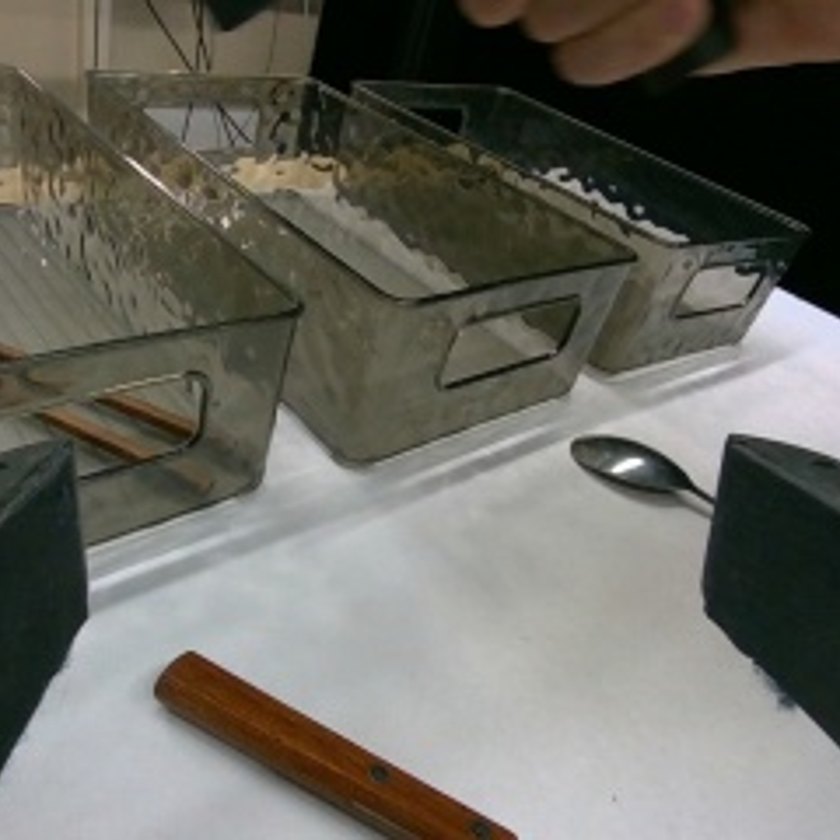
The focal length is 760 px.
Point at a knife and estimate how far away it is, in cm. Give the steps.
Location: (330, 764)
Opposite edges: (315, 797), (347, 739)
Apparent size = √((347 − 315)² + (797 − 739)²) = 66 px
True size ≈ 1.6 cm
Depth = focal length × true size ÷ apparent size = 760 × 1.6 ÷ 66 = 18.4 cm
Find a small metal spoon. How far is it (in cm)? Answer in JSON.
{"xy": [642, 467], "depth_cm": 33.6}
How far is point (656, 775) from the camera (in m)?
0.217
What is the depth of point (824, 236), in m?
0.793
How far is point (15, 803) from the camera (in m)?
0.177
